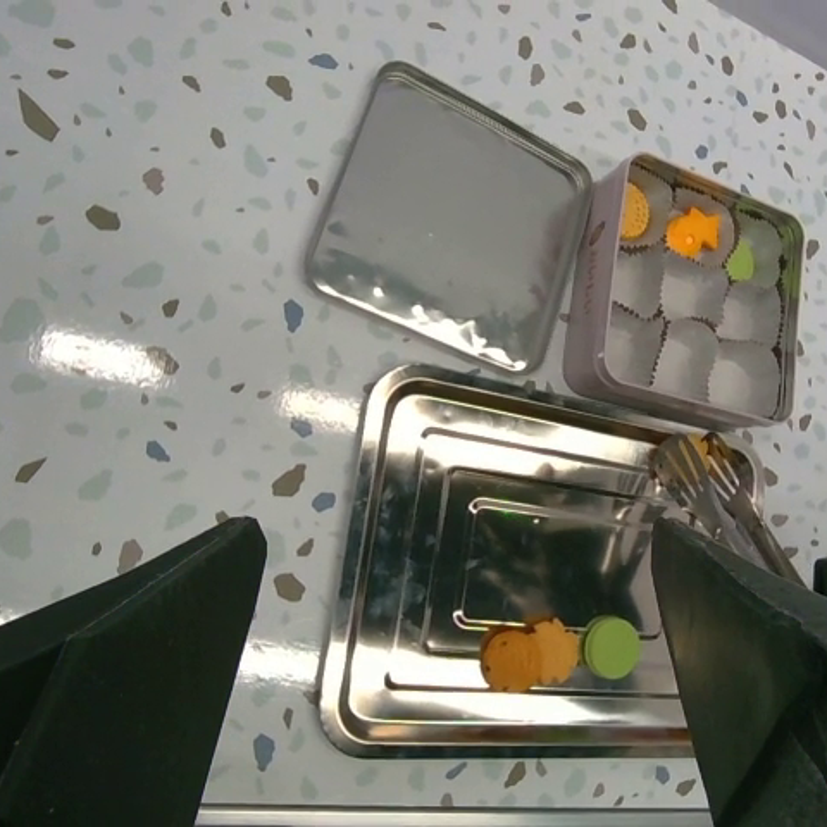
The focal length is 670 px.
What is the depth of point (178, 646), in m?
0.106
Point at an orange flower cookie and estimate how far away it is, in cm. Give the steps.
Location: (509, 655)
Edge pixels: (510, 631), (510, 691)
Size in the image = 691 - 631 = 60 px
Physical size ≈ 4.0 cm
Distance from the camera = focal length × physical size / size in the image = 670 × 4.0 / 60 = 44.7 cm
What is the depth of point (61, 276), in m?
0.389
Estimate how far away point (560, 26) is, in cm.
55.0
